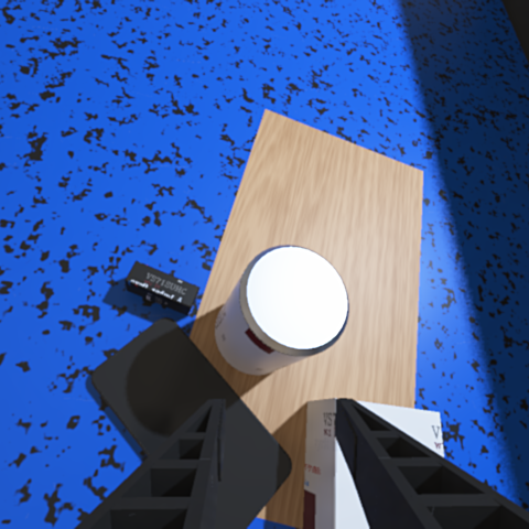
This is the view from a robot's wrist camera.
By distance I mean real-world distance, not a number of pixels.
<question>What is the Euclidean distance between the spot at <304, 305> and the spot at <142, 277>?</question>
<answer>13.9 cm</answer>
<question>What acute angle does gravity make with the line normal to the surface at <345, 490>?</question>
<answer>0 deg</answer>
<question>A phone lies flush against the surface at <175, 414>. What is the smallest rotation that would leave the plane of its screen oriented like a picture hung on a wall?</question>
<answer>90 deg</answer>
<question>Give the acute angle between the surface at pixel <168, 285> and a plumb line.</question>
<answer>90 deg</answer>
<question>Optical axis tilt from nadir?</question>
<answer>28 deg</answer>
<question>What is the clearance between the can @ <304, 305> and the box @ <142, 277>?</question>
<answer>2.4 cm</answer>
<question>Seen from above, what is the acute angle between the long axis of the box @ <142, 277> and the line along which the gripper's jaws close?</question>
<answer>20 deg</answer>
